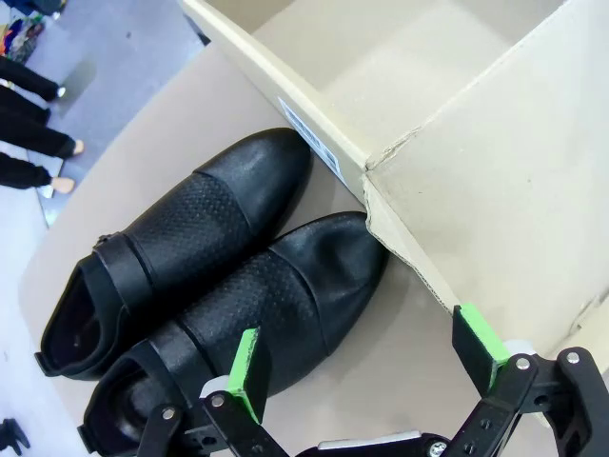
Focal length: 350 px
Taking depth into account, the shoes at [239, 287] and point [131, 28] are 209.2 cm apart.
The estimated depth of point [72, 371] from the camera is 20.7 cm.
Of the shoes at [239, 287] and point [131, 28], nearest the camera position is the shoes at [239, 287].
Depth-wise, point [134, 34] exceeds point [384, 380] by 132.4 cm.
